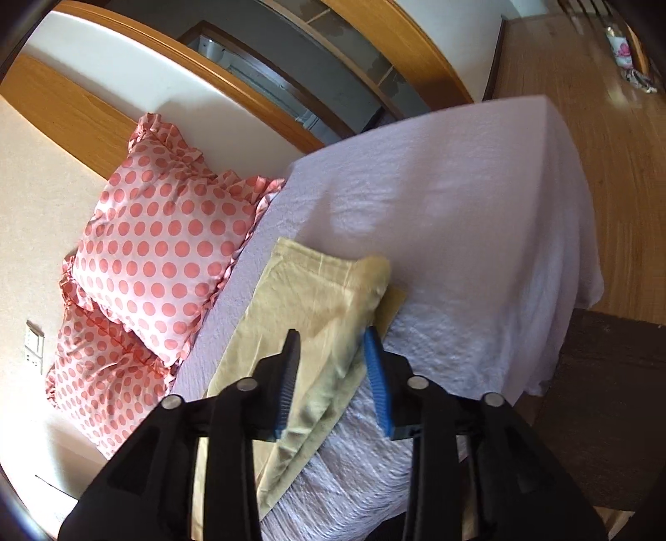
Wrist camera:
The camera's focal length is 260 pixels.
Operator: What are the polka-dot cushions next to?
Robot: They are next to the pale wall, at the edge of the lavender-covered surface.
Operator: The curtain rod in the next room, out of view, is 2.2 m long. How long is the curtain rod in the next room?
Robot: The curtain rod is 2.2 m long.
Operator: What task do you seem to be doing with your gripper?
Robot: You seem to be folding or picking up a piece of khaki cloth.
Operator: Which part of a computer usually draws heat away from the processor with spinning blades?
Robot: The cooling fan
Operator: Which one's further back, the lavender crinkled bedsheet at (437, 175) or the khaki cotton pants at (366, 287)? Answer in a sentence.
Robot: The lavender crinkled bedsheet is deeper.
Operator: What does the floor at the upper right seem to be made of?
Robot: It seems to be made of wood or wood-look laminate.
